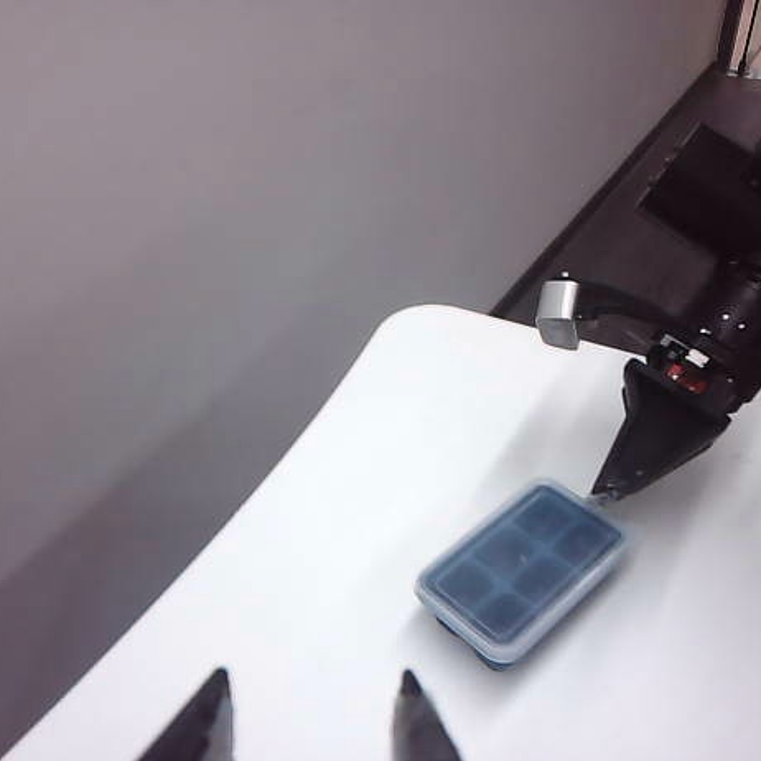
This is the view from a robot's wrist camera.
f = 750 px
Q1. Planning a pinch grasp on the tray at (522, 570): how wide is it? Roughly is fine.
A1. Roughly 67 millimeters

